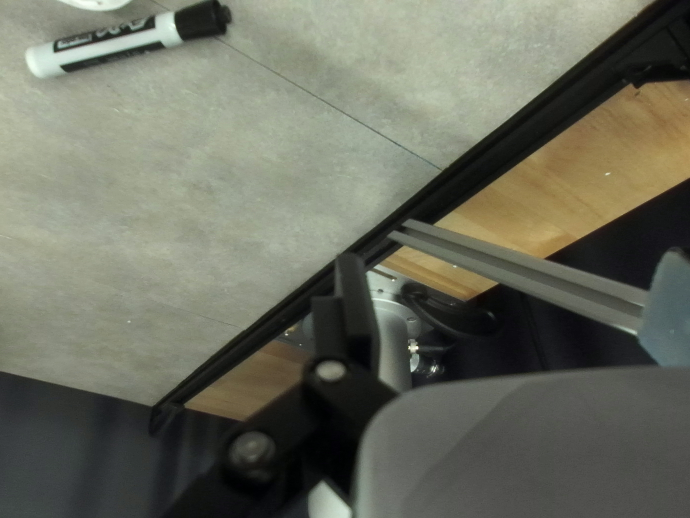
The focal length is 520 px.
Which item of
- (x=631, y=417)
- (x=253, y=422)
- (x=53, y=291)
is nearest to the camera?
(x=631, y=417)

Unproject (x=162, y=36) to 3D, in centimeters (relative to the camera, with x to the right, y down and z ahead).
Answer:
(-9.6, -11.7, 26.7)

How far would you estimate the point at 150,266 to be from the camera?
0.481 metres

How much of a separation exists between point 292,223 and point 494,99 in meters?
0.183

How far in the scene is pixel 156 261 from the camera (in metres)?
0.472

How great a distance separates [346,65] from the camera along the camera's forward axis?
30.3 cm

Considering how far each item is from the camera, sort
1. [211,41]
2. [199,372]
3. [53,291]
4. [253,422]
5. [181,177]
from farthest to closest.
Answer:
[199,372]
[53,291]
[181,177]
[211,41]
[253,422]

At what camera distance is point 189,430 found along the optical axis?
82.7 centimetres

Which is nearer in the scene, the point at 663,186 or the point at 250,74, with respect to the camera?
the point at 250,74

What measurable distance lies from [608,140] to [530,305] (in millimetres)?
275

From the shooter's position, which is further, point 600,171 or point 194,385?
point 194,385

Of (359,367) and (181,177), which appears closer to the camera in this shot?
(359,367)

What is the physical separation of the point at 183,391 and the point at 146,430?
15.5 centimetres

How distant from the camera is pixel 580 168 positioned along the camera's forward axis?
38.0 cm

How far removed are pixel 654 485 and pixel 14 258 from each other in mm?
539

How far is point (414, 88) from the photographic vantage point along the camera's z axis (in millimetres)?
315

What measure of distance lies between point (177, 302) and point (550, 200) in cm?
36.8

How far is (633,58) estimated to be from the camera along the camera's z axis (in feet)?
0.893

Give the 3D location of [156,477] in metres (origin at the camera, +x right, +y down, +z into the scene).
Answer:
(-0.288, 0.334, 0.774)

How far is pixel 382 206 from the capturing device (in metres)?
0.405

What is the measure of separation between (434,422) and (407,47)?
26.1cm

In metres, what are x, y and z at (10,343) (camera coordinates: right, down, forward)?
(-0.422, 0.107, 0.629)

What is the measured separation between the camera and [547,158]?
1.216ft
